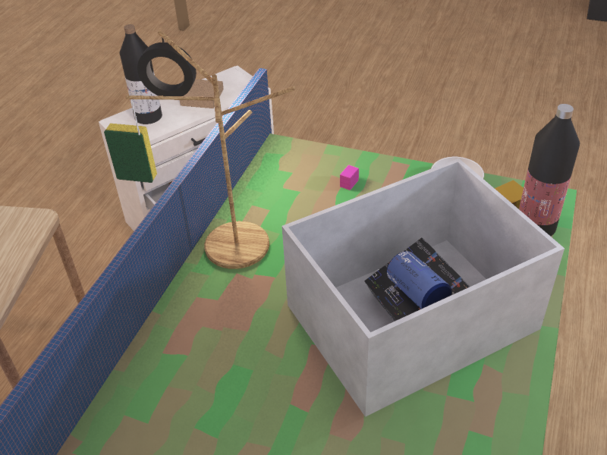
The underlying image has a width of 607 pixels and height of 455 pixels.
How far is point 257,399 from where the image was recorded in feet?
4.291

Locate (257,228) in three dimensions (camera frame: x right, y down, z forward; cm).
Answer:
(-10.3, 0.3, 162.3)

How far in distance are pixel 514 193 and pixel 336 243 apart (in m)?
0.490

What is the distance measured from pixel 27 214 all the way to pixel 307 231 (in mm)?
939

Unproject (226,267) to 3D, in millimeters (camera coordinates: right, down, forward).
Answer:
(-165, 86, 1548)

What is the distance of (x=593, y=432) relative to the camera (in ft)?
6.247

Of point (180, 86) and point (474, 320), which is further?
point (180, 86)

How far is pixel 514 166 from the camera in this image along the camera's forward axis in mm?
2740

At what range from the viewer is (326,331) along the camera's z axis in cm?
130.2

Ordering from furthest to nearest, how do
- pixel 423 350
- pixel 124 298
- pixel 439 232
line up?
pixel 439 232, pixel 124 298, pixel 423 350

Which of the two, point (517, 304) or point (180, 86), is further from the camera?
point (180, 86)

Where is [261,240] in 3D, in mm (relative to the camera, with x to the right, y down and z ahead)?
(-93, 29, 1594)

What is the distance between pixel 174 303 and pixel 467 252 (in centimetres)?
62.5

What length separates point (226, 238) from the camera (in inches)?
63.10

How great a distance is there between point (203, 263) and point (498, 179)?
0.736m

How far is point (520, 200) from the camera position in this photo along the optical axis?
1.586 m

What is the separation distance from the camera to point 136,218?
8.003 ft

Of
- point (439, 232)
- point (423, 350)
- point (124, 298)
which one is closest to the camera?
point (423, 350)

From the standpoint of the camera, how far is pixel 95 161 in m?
2.852

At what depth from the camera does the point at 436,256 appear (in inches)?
55.28

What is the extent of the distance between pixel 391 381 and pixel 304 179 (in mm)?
669

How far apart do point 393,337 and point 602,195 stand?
1.745 m

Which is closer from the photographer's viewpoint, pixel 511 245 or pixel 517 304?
pixel 517 304
